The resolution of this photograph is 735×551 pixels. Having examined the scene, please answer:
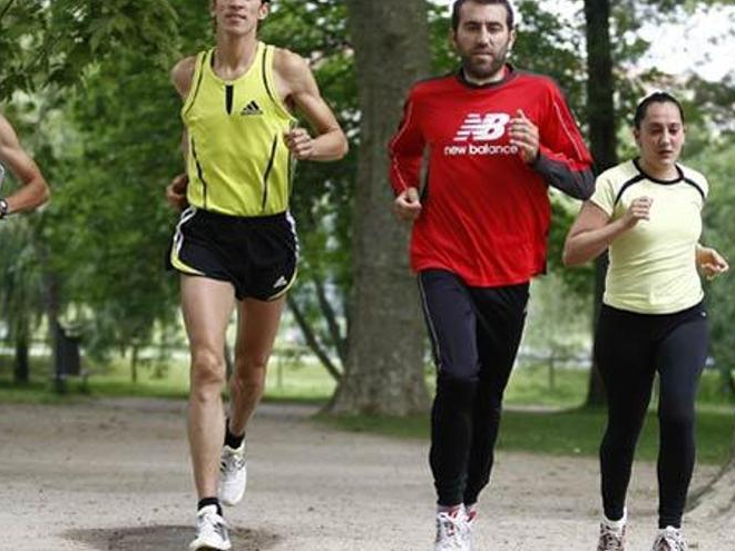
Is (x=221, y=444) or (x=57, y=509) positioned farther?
(x=57, y=509)

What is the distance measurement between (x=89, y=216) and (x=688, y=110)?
528 inches

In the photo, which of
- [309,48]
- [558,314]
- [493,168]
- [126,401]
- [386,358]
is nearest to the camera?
[493,168]

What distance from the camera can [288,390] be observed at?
6215cm

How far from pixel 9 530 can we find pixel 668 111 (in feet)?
12.6

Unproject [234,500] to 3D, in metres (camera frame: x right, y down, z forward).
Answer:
(-0.63, 1.07, 9.39)

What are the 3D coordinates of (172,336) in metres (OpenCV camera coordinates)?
(-5.89, 1.85, 59.72)

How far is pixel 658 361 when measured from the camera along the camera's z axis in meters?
8.63

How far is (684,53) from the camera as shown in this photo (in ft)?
114

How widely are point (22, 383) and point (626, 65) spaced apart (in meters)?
27.7

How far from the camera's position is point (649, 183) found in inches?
343

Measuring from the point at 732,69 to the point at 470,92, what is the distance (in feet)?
93.0

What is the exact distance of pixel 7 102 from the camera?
16464 mm

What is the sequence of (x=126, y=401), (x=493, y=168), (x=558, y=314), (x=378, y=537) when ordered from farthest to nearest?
(x=558, y=314) → (x=126, y=401) → (x=378, y=537) → (x=493, y=168)

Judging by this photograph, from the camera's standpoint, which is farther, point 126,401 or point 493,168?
point 126,401

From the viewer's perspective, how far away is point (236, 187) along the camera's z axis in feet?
28.0

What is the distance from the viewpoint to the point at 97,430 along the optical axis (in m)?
25.7

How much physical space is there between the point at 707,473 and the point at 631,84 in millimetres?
17634

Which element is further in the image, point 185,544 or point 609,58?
point 609,58

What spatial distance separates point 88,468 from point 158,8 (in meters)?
4.85

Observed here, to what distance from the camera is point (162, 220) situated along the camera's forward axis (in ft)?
132

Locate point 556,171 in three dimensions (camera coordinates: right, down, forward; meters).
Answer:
(0.77, -0.42, 8.11)

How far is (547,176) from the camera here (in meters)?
8.11
